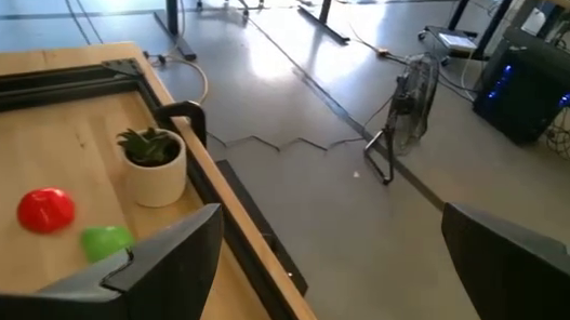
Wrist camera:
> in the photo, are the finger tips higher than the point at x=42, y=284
yes
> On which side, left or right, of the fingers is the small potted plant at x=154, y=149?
left
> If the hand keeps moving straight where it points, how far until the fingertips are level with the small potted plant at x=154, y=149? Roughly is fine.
~311 mm
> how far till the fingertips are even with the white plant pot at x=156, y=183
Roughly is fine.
~296 mm
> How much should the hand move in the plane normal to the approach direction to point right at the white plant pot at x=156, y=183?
left: 197 mm, down: 130 mm
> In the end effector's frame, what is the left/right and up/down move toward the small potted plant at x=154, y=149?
left: 200 mm, down: 91 mm
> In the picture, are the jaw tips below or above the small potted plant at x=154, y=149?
below
